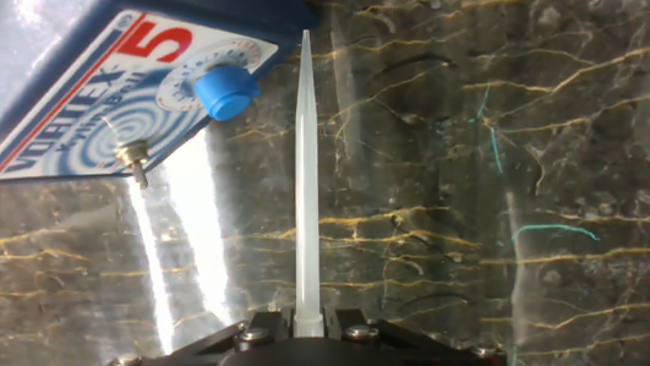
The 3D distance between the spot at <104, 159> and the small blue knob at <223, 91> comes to 0.073 meters.
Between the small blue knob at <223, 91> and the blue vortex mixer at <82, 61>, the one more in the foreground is the blue vortex mixer.
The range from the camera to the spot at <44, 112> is 0.195 meters.
